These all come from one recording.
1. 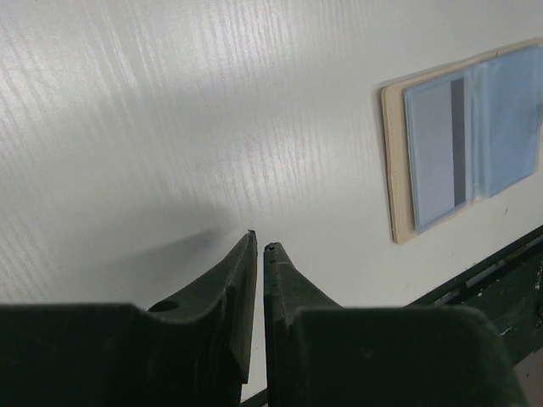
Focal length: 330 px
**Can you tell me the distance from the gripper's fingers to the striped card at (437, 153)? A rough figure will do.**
around 14 centimeters

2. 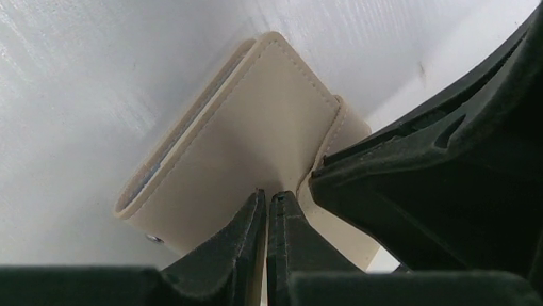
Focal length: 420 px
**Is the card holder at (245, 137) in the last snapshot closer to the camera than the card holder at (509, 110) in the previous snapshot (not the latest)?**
yes

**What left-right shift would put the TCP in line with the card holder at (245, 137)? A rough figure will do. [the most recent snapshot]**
left by 1 centimeter

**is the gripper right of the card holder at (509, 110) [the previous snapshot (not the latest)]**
no

